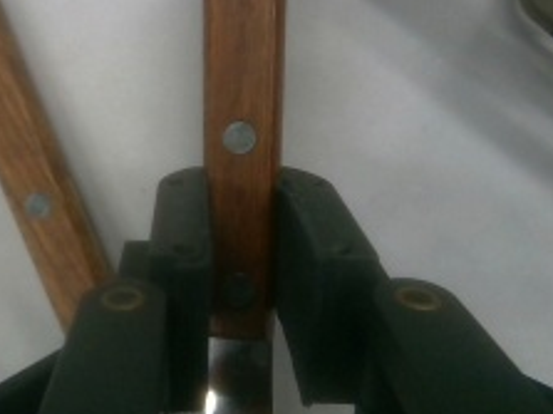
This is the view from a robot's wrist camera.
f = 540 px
How far away from the viewer does the surface at (539, 140) sit?
Options: 7 in | 2 in | 5 in | 3 in
5 in
How far from the camera would you say the surface at (219, 50) is?
Options: 3 in | 2 in | 6 in
3 in
Next, the distance between the wooden-handled utensil @ (244, 26) and the surface at (152, 95). A rough figure will do.
2 in.
